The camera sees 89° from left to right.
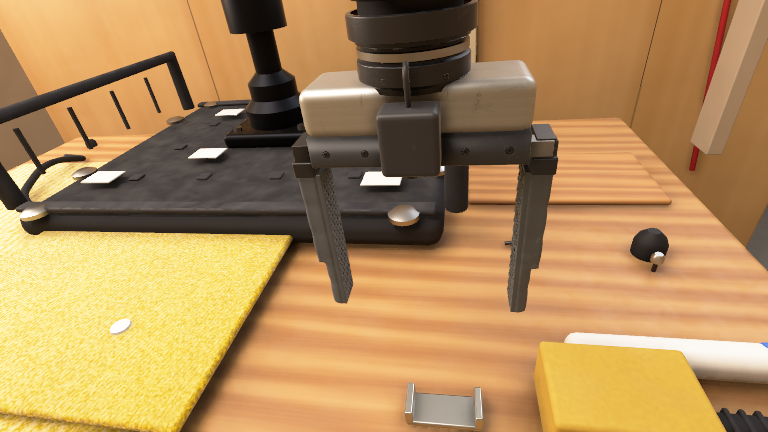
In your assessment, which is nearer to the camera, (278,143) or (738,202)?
(278,143)

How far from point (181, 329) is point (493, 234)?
479 millimetres

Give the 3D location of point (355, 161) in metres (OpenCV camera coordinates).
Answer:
(-0.017, -0.033, 0.238)

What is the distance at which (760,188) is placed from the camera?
4.232 feet

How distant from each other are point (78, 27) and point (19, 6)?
21.0 centimetres

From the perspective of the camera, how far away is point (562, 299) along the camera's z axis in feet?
1.71

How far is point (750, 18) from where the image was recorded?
2.251 feet

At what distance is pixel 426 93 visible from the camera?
20.4 centimetres

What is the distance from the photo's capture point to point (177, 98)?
1.46 m

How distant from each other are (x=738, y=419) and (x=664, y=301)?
6.69 inches

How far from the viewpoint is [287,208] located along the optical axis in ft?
2.13

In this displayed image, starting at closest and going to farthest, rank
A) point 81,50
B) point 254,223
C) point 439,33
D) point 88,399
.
point 439,33
point 88,399
point 254,223
point 81,50

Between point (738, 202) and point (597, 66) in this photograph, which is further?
point (738, 202)

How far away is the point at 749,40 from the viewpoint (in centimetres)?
69.0

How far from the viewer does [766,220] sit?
1736 millimetres

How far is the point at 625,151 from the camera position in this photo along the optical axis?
2.812 ft

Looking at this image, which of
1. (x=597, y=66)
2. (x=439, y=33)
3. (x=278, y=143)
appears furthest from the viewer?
(x=597, y=66)

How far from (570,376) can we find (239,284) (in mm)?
433

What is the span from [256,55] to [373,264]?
0.56 m

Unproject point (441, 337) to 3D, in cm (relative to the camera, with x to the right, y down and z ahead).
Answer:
(7.1, 15.0, 48.7)

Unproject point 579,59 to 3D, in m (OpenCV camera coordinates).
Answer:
(0.580, -0.465, 1.169)

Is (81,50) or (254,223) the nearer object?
(254,223)

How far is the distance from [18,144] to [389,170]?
2.77 meters
